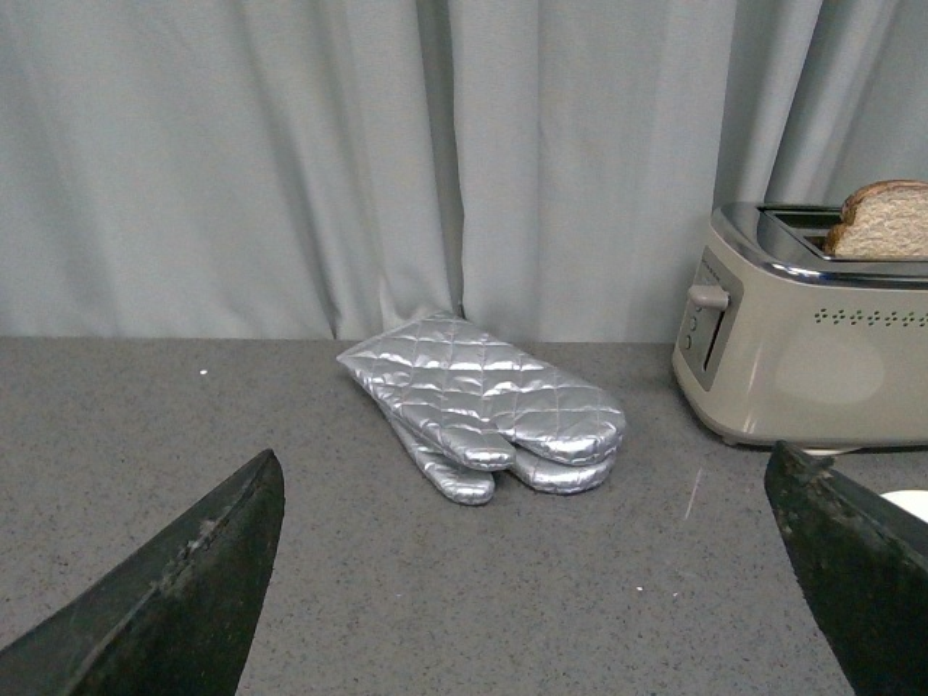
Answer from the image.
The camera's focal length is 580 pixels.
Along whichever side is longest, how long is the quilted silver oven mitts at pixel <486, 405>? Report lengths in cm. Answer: 28
